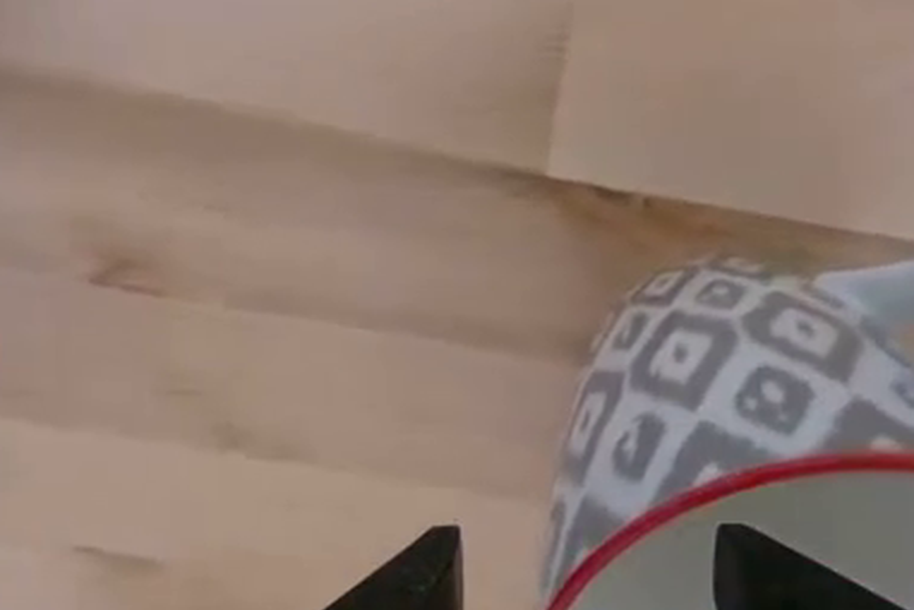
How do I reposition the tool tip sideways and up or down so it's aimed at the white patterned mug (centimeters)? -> Needs 2.0 cm right and 2.0 cm up to point at the white patterned mug.
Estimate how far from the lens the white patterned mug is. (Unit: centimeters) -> Estimated at 10.1 cm.
